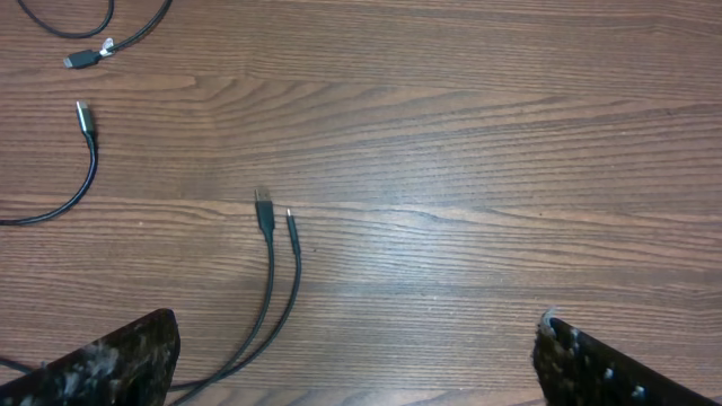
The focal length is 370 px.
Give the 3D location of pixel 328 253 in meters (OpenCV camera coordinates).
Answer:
(-0.030, 0.045, 0.334)

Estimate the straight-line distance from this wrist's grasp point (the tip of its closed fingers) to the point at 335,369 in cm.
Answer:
24.9

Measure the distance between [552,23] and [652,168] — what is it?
0.605 ft

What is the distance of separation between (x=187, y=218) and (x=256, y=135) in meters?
0.099

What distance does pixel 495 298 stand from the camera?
0.336 m

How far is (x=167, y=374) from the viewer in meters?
0.090

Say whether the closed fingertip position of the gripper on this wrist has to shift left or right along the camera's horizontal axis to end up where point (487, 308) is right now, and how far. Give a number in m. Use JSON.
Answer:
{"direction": "right", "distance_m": 0.116}

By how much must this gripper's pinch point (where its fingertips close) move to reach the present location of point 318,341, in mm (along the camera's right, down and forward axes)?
(-37, 86, 225)

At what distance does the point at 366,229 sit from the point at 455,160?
4.34 inches

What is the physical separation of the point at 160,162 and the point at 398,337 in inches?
10.66

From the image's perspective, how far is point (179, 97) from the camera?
35.2 centimetres

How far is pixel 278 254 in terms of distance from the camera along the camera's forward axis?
33.1cm

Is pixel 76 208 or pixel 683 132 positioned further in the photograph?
pixel 683 132

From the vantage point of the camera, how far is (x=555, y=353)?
8.6 cm

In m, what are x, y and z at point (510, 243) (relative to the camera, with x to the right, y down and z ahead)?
(0.140, 0.037, 0.346)

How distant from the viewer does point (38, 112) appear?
1.121ft

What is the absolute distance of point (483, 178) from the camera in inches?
14.00

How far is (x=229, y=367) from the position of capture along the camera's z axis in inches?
12.09

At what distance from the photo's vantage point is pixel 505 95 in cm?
37.3

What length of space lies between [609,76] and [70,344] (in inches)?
22.64

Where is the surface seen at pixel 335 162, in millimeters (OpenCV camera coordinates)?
(-25, -39, 350)

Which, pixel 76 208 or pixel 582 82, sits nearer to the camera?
pixel 76 208

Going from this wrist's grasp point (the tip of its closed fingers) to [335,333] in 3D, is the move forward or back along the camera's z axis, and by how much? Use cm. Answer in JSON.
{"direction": "forward", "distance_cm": 22.7}

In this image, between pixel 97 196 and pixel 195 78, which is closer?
pixel 97 196

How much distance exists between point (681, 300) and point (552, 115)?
0.215 m
